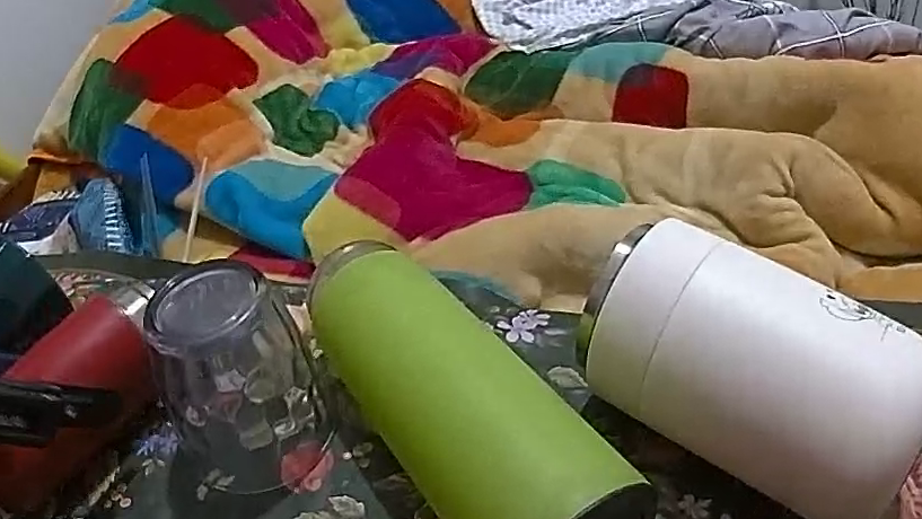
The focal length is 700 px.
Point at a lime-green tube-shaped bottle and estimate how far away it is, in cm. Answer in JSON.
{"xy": [539, 500], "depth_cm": 21.0}
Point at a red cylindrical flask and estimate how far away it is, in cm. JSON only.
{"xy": [94, 348], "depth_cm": 30.6}
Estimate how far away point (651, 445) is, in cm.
28.8
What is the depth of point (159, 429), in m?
0.334
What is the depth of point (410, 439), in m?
0.259
